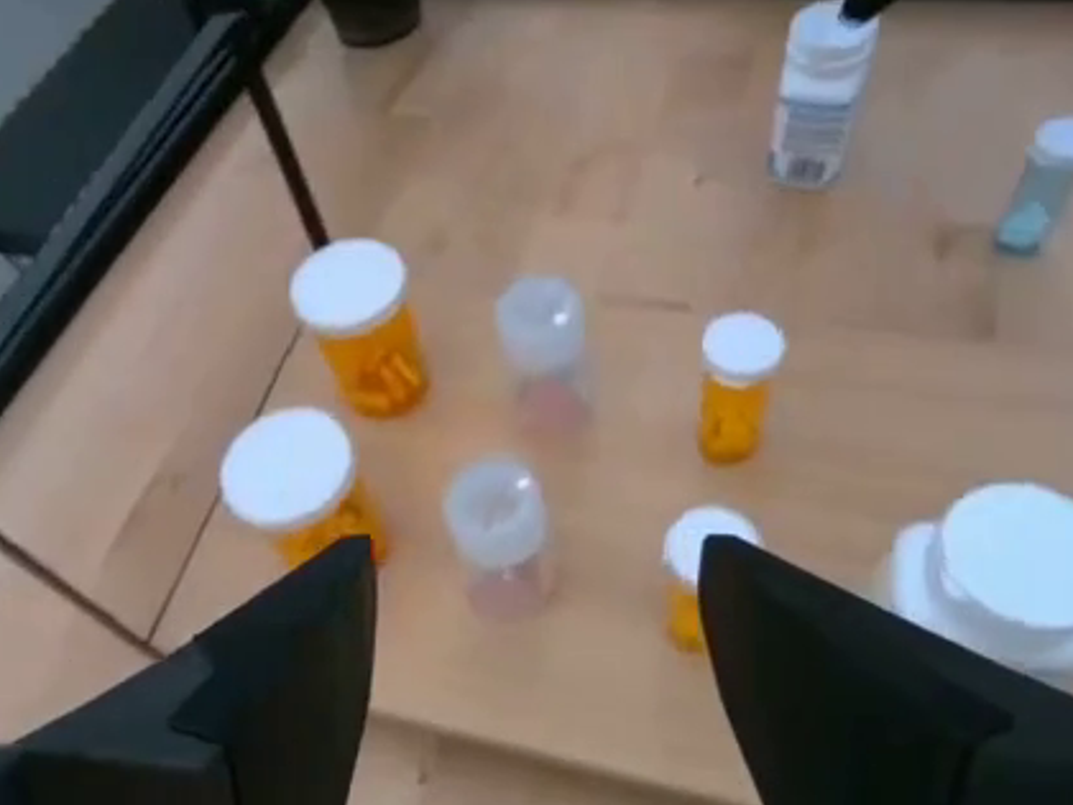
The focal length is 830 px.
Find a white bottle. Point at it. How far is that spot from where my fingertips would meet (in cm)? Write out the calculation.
Where the fingertips would meet: at (535, 579), depth: about 11.0 cm
White bottle: at (829, 42), depth: about 38.7 cm
Ahead = object depth - fingertip depth = 38.7 - 11.0 = 27.7 cm
Right of the fingertips: about 16.5 cm
Down from the fingertips: about -20.4 cm
Total distance = sqrt(ahead^2 + right^2 + down^2) = sqrt(27.7^2 + 16.5^2 + (-20.4)^2) = 38.2 cm
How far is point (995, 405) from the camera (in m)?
0.314
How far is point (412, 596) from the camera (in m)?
0.312
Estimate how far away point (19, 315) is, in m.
0.480
